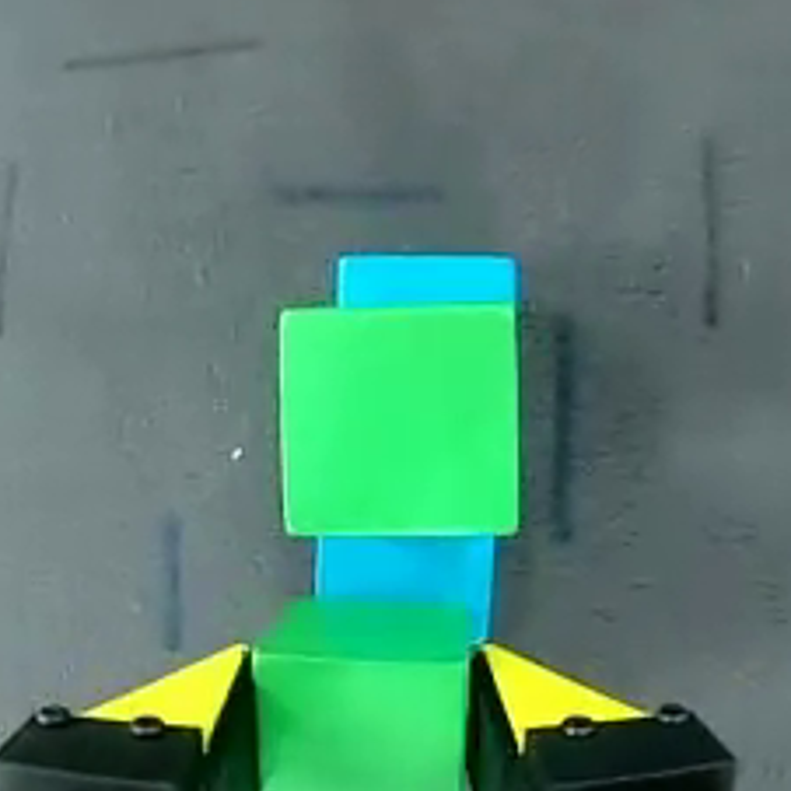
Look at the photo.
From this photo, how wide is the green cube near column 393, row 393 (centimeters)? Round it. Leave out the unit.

3

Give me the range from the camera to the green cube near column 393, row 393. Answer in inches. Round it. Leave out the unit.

4

